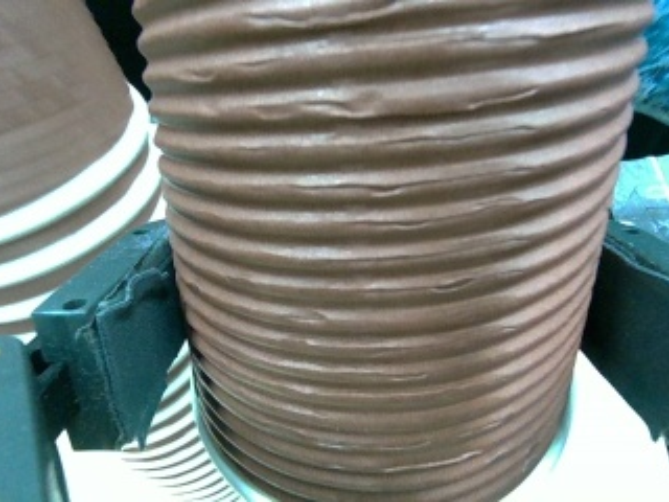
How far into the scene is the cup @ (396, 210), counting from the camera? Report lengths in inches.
about 2.1 inches
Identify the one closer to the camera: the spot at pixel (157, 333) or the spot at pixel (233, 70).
the spot at pixel (233, 70)
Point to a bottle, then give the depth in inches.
This image doesn't seem to have a bottle in it.
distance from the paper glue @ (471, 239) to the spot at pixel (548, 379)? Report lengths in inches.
I can't tell, because I don't see any paper glue.
